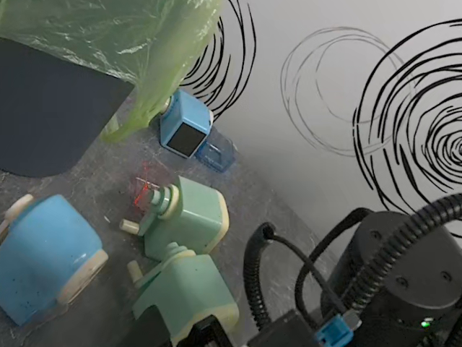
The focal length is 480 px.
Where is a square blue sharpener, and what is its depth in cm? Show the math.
Pixel: (187, 119)
Opposite edges: (172, 151), (198, 100)
Apparent size = √((198 - 172)² + (151 - 100)²) = 57 px
Actual size ≈ 7.7 cm
Distance = focal length × actual size / apparent size = 480 × 7.7 / 57 = 64.8 cm
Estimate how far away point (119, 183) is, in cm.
57.2
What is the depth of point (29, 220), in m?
0.355
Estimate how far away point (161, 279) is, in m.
0.428
